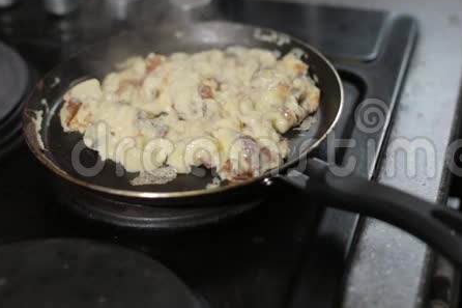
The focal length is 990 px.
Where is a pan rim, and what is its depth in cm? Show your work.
Location: (190, 192)
Edge pixels: (44, 164), (342, 105)
Span in pixels = √((342 - 44)² + (164 - 105)²) = 304 px
Physical span ≈ 23.7 cm
Distance = focal length × physical span / span in pixels = 990 × 23.7 / 304 = 77.2 cm
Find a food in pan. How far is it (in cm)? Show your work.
Location: (195, 111)
Edge pixels: (62, 121), (317, 103)
Span in pixels = √((317 - 62)² + (121 - 103)²) = 256 px
Physical span ≈ 21.5 cm
Distance = focal length × physical span / span in pixels = 990 × 21.5 / 256 = 83.1 cm
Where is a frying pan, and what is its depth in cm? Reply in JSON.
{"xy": [193, 188], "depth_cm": 77.8}
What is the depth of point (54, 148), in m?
0.827
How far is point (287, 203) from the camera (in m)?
0.779
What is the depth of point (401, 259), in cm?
72.8
